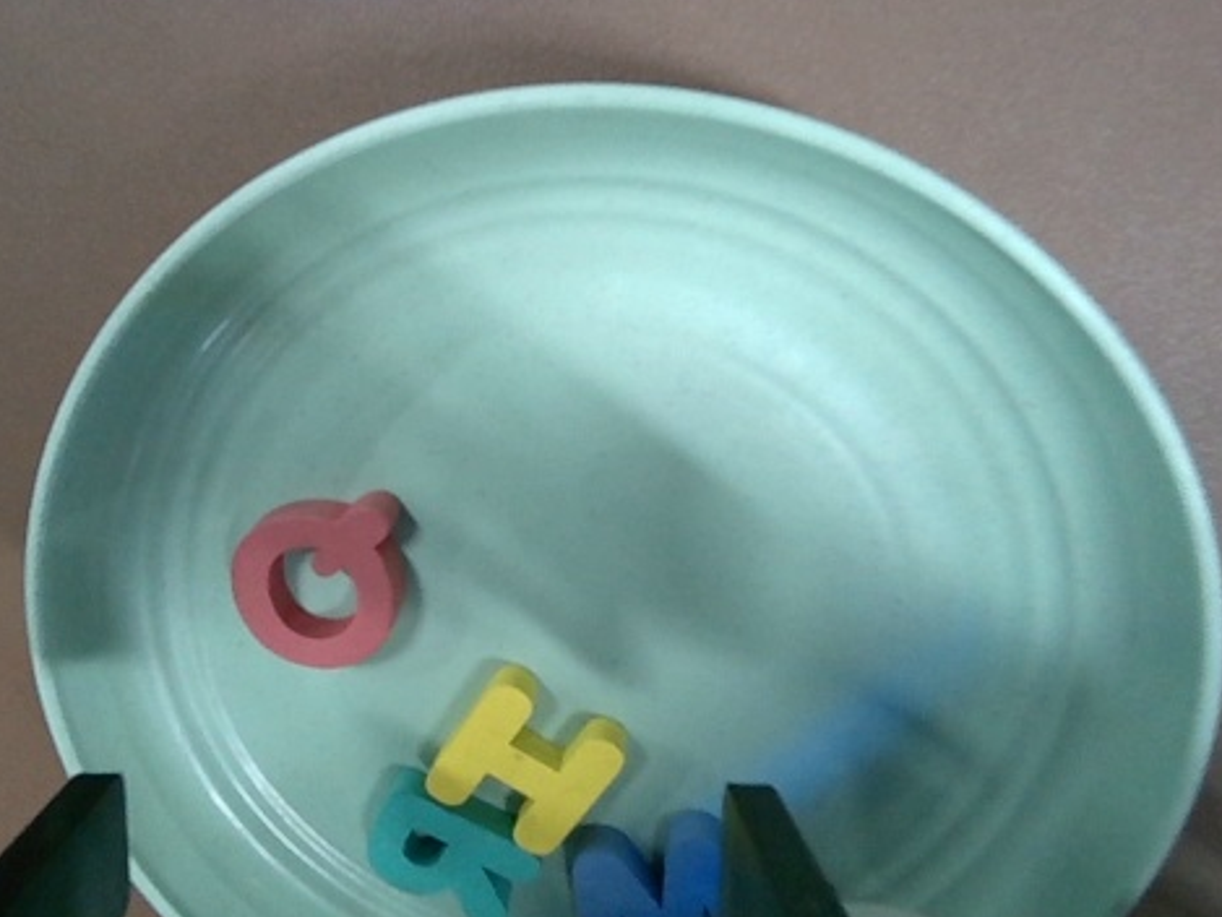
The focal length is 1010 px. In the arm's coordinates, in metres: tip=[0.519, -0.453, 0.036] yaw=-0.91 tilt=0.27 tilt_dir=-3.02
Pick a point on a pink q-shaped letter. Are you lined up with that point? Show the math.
Pink q-shaped letter: pixel (345, 532)
Where the gripper would land: (459, 723)
Error right in the picture ~ -0.019 m
Error up in the picture ~ 0.039 m
Picture right, in the arm's axes = (cos(yaw), sin(yaw)) = (cos(-0.91), sin(-0.91)) = (0.614, -0.790)
Picture up, in the arm's axes = (-sin(yaw), cos(yaw)) = (0.790, 0.614)
Move = error right * picture right + error up * picture up = -0.019 * (0.614, -0.790) + 0.039 * (0.790, 0.614) = (0.019, 0.039) m
Goal = tip + move = (0.519, -0.453) + (0.019, 0.039) = (0.538, -0.414) m
Length of the move = sqrt(0.019**2 + 0.039**2) = 0.043 m
Lined up (within 0.02 m)? 0.043 >= 0.02, so no
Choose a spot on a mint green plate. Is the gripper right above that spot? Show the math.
Mint green plate: pixel (769, 451)
Where the gripper would land: (459, 723)
Error right in the picture ~ 0.056 m
Error up in the picture ~ 0.053 m
Picture right, in the arm's axes = (cos(yaw), sin(yaw)) = (cos(-0.91), sin(-0.91)) = (0.614, -0.790)
Picture up, in the arm's axes = (-sin(yaw), cos(yaw)) = (0.790, 0.614)
Move = error right * picture right + error up * picture up = 0.056 * (0.614, -0.790) + 0.053 * (0.790, 0.614) = (0.076, -0.012) m
Goal = tip + move = (0.519, -0.453) + (0.076, -0.012) = (0.595, -0.465) m
Length of the move = sqrt(0.076**2 + (-0.012)**2) = 0.077 m
Lined up (within 0.02 m)? 0.077 >= 0.02, so no
